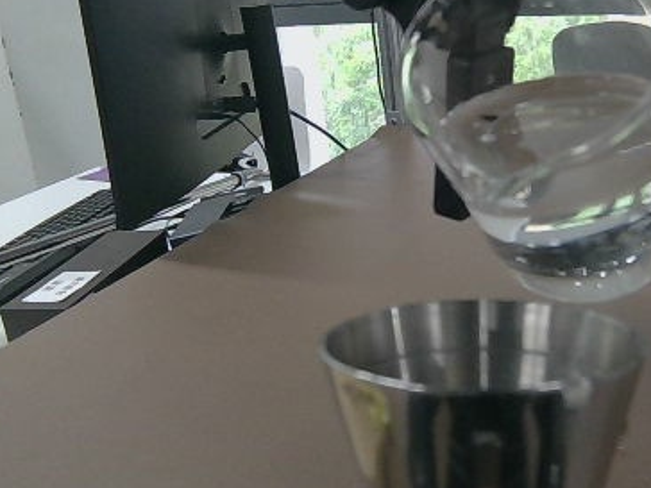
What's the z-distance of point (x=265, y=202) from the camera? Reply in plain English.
About 1049 millimeters from the camera.
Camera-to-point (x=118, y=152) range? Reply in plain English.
Its depth is about 891 millimeters.
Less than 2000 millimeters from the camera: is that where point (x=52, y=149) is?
nope
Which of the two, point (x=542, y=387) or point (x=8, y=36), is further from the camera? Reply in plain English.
That would be point (x=8, y=36).
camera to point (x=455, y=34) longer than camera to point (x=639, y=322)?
nope
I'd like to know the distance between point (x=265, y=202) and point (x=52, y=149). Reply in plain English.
1566 millimeters
